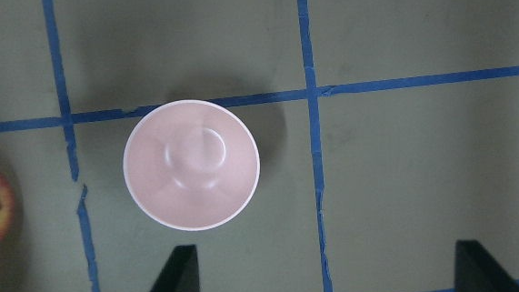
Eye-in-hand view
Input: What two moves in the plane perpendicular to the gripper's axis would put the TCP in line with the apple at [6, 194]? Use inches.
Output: 11.9 to the left, 2.5 down
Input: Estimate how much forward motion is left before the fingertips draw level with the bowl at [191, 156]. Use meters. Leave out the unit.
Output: 0.260
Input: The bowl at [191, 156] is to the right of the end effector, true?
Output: No.
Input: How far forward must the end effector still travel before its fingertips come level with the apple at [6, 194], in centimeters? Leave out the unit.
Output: 25.5
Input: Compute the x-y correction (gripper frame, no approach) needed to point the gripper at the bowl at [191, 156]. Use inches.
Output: 4.6 to the left, 1.0 down
